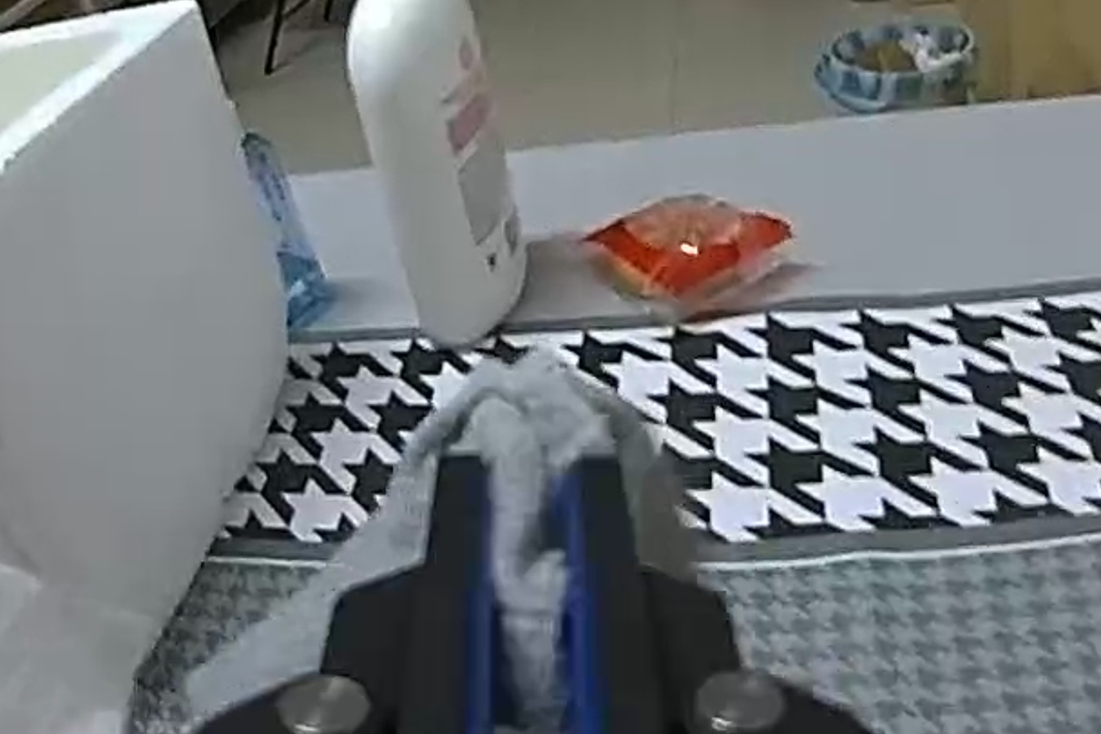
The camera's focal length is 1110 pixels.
**Moving the orange snack packet horizontally to reach the white pump bottle: right or left?**
left

**In image coordinates, must the white pump bottle move up or down to reach the grey fuzzy cloth at pixel (x=524, y=415)?**
down

**The orange snack packet is the target. Does the grey fuzzy cloth at pixel (x=524, y=415) need to go farther from the camera or closer to it to reach it? Answer with one word.**
farther

**Depth from the camera, the grey fuzzy cloth at pixel (x=524, y=415) as reference: is the white pump bottle closer or farther?**
farther

